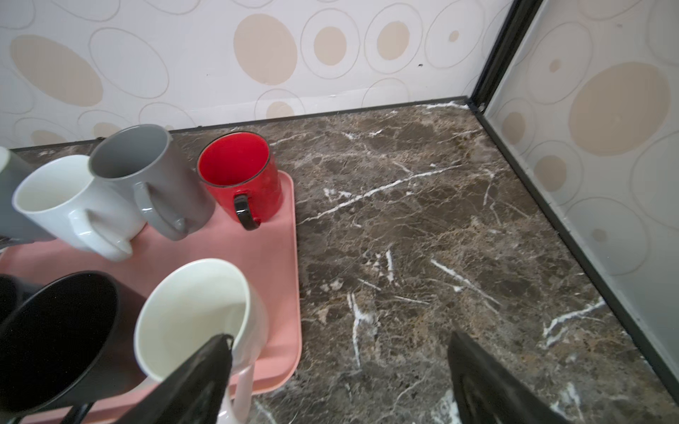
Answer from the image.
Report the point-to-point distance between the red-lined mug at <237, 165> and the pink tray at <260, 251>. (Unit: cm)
It comes to 11.8 cm.
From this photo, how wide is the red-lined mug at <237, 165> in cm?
Probably around 8.0 cm.
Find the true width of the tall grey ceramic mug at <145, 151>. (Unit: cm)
That'd be about 6.9 cm.
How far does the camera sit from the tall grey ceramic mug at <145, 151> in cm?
The camera is 28.5 cm from the tall grey ceramic mug at <145, 151>.
